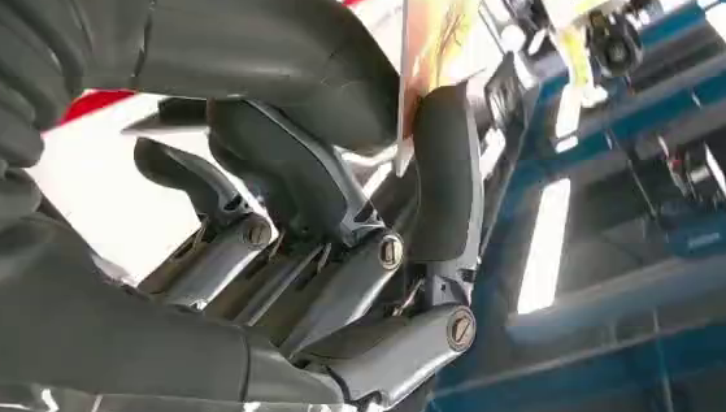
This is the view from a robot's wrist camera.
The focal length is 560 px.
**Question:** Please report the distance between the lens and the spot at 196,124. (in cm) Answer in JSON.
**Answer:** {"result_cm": 136}

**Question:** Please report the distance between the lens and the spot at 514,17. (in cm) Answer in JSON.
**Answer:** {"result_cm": 204}

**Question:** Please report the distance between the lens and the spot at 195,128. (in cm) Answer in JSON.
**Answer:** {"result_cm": 136}

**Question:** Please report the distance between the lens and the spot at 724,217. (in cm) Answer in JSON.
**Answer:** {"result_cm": 196}

